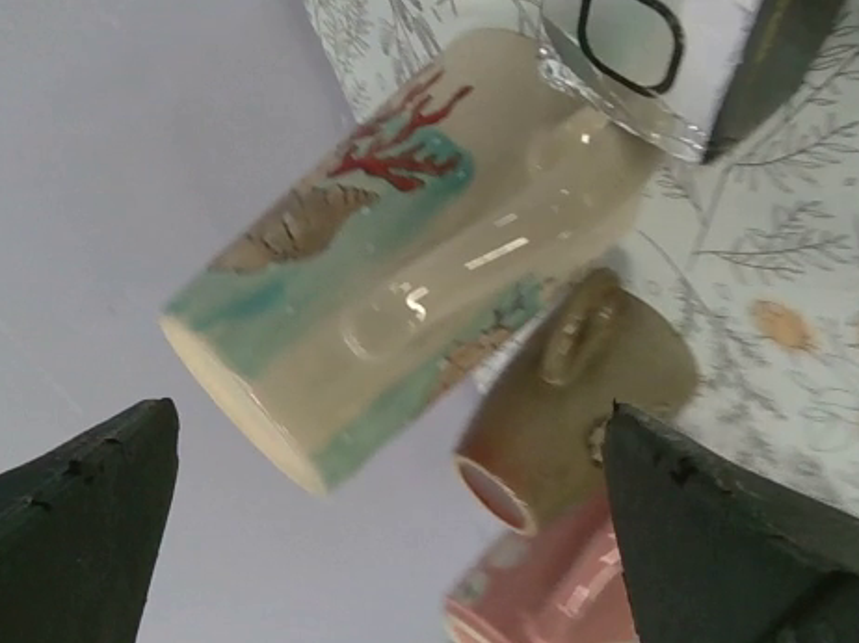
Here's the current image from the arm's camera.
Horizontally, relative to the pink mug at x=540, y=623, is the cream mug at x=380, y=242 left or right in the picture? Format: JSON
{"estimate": "left"}

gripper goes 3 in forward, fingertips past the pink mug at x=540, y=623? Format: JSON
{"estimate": true}

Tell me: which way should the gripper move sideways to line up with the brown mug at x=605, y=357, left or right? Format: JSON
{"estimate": "right"}

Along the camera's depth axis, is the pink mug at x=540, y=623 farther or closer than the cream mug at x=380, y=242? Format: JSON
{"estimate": "farther"}

